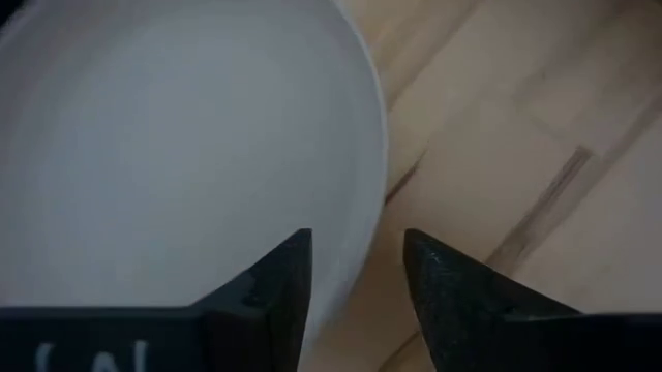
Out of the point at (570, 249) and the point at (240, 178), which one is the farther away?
That's the point at (240, 178).
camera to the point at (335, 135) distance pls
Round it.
Close to 12 centimeters.
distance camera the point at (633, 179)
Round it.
Maybe 10 centimeters.
